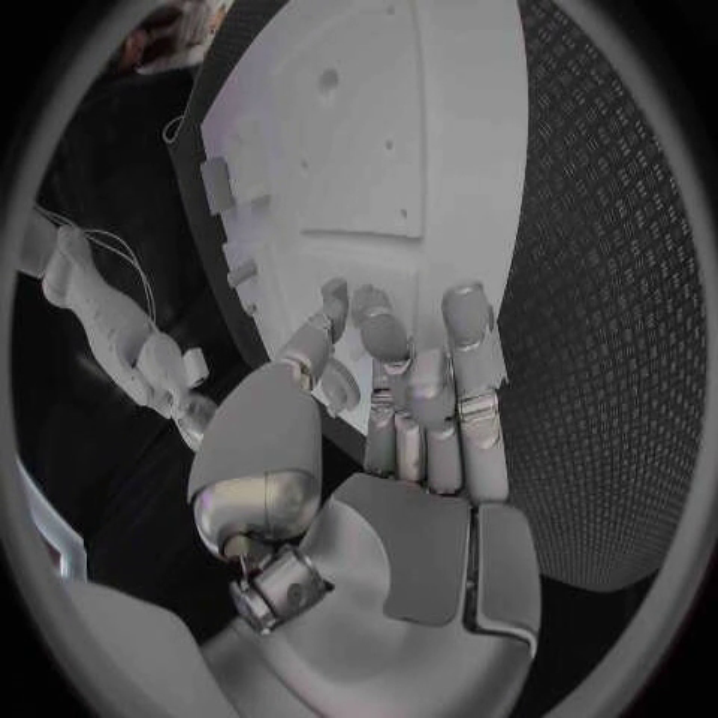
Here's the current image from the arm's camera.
Find the distance between the surface at column 374, row 238 and the camera. Use centimetres.

12.7 centimeters

What depth does the camera see the surface at column 213, row 235 at? Use centimetres.

31.9 centimeters

Please tell me the depth of the surface at column 371, row 190 as seen from the camera. Use centimetres.

10.3 centimeters

From the camera's viewpoint, is the surface at column 495, row 277 closer in than the surface at column 522, row 459?

Yes

